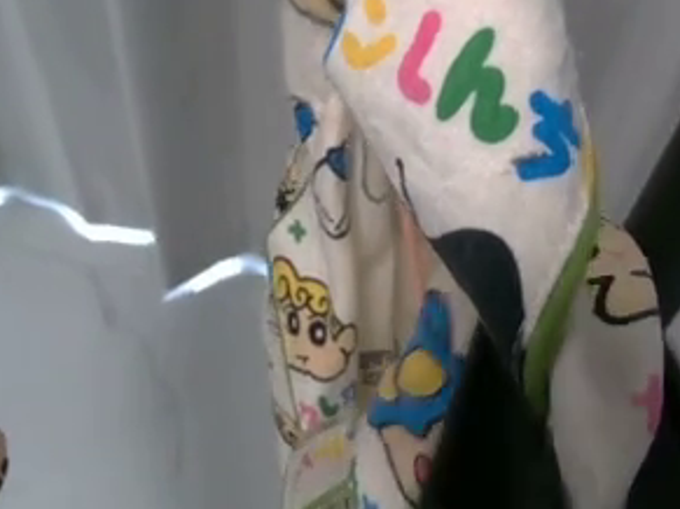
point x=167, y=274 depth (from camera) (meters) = 1.32
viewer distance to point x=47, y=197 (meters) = 1.37
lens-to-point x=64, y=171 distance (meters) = 1.31
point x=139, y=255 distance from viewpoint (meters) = 1.35
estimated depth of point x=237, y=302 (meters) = 1.30
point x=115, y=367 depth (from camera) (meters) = 1.22
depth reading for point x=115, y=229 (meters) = 1.37
